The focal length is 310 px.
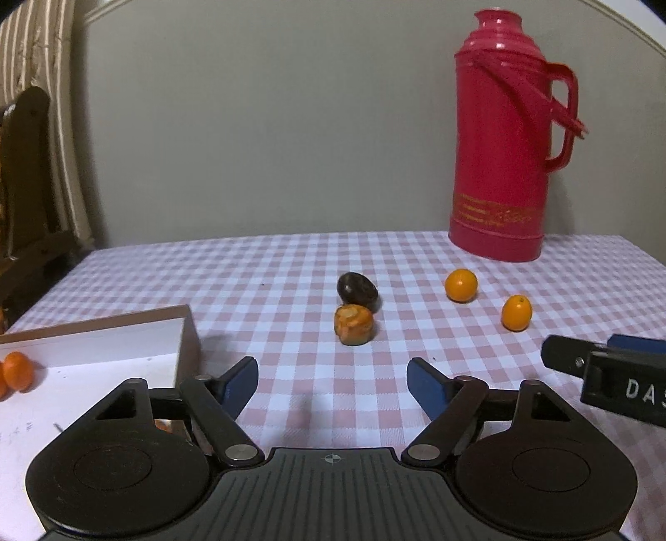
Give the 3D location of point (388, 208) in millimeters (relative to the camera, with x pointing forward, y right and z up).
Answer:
(491, 90, 127)

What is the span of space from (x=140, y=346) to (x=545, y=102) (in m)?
0.458

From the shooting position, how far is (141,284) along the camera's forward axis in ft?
1.169

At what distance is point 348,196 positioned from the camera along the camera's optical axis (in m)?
0.486

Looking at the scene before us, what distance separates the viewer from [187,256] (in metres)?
0.429

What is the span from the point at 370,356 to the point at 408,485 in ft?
0.605

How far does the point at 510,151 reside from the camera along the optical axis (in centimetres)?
30.9

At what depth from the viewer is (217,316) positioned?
0.289 meters

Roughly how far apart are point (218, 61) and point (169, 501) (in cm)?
55.3

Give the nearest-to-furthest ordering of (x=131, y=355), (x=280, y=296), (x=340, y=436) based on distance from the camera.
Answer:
(x=340, y=436) → (x=131, y=355) → (x=280, y=296)

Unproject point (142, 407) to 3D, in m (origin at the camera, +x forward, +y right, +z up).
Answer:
(0.073, -0.055, -0.035)

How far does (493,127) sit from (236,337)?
1.214ft

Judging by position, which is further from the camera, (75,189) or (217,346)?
(75,189)

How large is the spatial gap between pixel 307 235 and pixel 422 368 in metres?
0.375

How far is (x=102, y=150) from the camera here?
448 millimetres

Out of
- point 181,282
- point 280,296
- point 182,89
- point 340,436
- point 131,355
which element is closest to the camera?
point 340,436

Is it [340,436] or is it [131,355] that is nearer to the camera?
[340,436]

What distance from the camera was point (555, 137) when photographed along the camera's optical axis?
0.403 meters

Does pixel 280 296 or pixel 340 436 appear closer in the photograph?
pixel 340 436

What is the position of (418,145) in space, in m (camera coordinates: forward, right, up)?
(0.440, 0.133, 0.219)

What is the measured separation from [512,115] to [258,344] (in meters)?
0.375

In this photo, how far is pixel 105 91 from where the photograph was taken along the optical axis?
39.1 cm

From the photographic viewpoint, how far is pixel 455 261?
37.6 cm
